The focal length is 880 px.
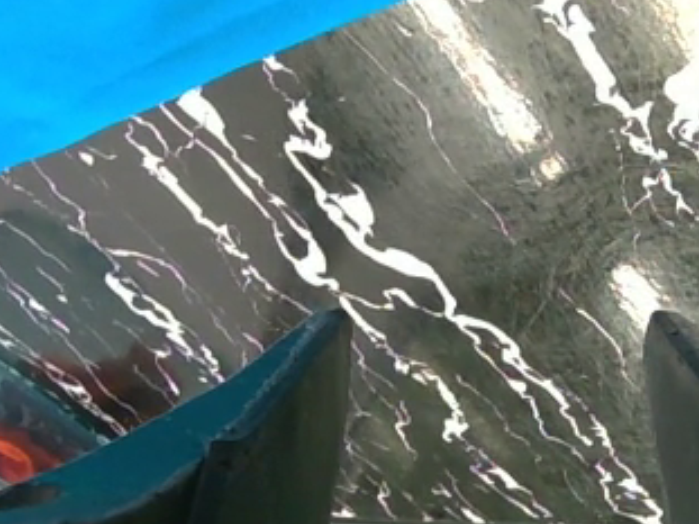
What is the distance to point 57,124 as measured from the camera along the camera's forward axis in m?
0.346

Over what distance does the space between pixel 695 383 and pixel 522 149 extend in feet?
0.498

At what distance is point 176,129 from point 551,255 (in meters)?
0.141

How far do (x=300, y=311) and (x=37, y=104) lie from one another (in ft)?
0.417

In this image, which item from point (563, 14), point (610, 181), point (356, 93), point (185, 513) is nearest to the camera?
point (185, 513)

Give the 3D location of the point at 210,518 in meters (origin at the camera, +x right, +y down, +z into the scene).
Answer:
(-0.012, 0.023, 0.084)

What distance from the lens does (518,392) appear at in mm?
347

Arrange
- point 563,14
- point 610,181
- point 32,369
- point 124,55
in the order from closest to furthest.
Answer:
point 563,14
point 610,181
point 124,55
point 32,369

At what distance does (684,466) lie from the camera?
115 millimetres

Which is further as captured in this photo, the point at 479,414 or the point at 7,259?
the point at 7,259

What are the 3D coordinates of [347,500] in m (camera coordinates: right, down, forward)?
(0.001, 0.134, 0.512)

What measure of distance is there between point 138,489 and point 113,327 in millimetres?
412

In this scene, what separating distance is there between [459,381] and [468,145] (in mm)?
132

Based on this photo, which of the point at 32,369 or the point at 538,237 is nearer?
the point at 538,237

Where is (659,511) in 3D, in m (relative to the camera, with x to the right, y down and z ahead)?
(0.132, 0.107, 0.364)

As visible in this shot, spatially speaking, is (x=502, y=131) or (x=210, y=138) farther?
(x=210, y=138)

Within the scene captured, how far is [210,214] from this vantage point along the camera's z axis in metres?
0.358

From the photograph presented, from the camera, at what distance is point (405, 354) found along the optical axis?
364mm

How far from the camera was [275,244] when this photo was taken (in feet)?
1.151

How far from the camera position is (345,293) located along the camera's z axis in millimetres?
353

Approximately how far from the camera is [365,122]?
275mm

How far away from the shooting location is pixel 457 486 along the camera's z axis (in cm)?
43.5

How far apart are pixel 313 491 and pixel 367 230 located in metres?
0.195
